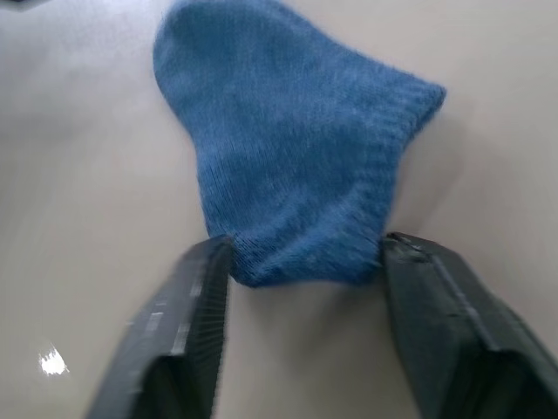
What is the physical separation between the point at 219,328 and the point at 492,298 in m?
0.056

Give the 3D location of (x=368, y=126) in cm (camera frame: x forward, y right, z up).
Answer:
(9.6, 2.6, 2.3)

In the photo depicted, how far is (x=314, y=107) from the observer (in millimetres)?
108

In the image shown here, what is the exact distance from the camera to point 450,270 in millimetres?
69

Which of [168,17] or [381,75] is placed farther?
[168,17]

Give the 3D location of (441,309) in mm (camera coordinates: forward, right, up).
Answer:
(63, 31, -19)

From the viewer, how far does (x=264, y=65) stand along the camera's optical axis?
0.125m

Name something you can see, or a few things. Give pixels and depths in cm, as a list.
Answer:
- sock (289, 131): 10.9 cm

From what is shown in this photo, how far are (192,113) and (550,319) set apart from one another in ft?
0.420

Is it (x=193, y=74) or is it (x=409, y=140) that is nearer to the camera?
(x=409, y=140)

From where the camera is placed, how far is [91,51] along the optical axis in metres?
0.222

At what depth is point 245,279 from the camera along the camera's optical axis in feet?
0.313

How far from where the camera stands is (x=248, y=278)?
0.095 metres

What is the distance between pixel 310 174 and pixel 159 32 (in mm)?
108

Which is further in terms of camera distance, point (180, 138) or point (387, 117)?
point (180, 138)

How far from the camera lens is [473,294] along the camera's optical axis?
64mm

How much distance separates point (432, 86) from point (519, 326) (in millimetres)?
66

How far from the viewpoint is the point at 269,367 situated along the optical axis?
9.8cm
